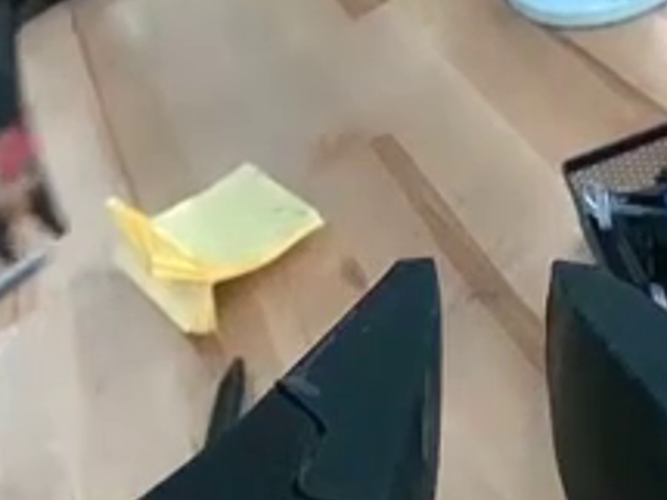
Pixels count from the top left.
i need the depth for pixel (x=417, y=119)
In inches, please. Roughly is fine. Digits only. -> 18
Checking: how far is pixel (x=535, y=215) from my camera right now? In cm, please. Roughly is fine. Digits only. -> 39
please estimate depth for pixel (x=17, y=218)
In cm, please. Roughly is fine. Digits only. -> 25
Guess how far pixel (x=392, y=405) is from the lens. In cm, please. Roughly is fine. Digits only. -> 7
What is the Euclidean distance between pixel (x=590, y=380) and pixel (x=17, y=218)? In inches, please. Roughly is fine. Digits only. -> 7
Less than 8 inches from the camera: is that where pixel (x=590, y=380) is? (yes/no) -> yes
